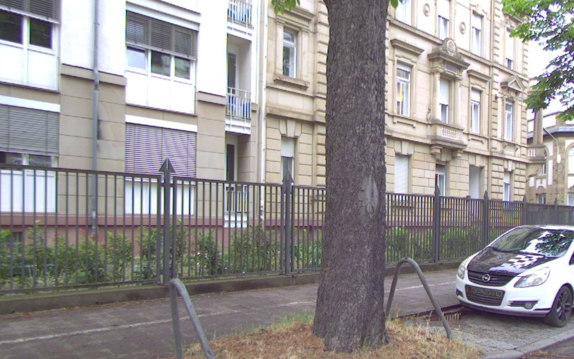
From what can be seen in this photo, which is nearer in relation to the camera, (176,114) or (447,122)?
(176,114)

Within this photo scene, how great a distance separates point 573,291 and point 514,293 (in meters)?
1.11

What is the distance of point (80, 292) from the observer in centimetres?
732

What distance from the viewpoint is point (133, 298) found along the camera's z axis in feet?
25.5

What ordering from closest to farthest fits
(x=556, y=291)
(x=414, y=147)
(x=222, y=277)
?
1. (x=556, y=291)
2. (x=222, y=277)
3. (x=414, y=147)

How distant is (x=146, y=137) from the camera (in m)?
14.4

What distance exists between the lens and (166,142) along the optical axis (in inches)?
581

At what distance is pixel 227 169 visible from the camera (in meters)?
18.9

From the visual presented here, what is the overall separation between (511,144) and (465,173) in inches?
192

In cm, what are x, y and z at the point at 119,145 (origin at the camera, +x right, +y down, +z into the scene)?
(-449, -87, 1387)

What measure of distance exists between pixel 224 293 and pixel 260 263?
1698 mm

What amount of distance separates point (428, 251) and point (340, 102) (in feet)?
31.1

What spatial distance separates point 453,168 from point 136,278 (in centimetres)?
1891

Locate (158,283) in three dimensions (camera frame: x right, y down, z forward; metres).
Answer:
(-2.11, 1.66, 8.24)

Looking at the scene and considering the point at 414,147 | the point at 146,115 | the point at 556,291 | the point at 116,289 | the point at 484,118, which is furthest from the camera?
the point at 484,118

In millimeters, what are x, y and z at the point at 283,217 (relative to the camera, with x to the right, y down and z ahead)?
(-58, 727, 9858)

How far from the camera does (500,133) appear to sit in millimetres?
26344

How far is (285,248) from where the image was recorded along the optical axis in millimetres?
10031

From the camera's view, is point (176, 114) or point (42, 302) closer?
point (42, 302)

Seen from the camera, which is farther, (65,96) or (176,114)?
(176,114)

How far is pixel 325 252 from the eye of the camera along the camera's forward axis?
5079 millimetres

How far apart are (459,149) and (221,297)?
1821cm

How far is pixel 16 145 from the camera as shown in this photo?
1243 centimetres
